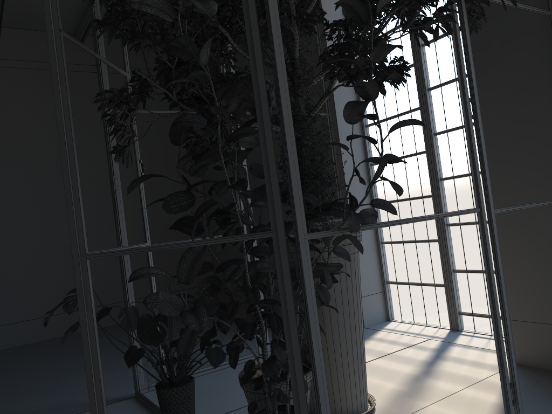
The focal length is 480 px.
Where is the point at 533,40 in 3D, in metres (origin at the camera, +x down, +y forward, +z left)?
(-1.06, 3.03, -1.64)

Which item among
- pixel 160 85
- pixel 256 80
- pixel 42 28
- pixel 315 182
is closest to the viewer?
pixel 256 80

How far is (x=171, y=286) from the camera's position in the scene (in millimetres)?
7488

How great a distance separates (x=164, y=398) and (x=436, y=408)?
156cm

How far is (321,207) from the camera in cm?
253

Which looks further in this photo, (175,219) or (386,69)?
(175,219)

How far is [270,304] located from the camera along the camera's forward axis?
2436mm

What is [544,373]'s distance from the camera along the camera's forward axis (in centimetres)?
311

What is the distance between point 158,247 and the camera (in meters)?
1.79

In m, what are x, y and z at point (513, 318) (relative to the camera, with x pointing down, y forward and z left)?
(0.78, 3.32, -1.65)

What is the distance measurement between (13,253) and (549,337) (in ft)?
20.4

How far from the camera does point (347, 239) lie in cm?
275

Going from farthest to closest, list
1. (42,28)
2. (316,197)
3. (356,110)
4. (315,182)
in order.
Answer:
(42,28) → (316,197) → (315,182) → (356,110)

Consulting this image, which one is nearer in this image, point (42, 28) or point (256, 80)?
point (256, 80)

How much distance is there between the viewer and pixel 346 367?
9.08 ft

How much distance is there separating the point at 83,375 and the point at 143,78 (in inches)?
124

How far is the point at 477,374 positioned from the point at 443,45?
2.77 metres

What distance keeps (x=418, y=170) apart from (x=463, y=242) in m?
0.82

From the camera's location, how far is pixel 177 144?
2797 millimetres

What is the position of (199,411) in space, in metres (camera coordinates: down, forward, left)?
(1.38, 3.23, 0.52)

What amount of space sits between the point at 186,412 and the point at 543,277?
7.83 feet

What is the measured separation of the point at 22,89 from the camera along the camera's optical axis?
21.7ft
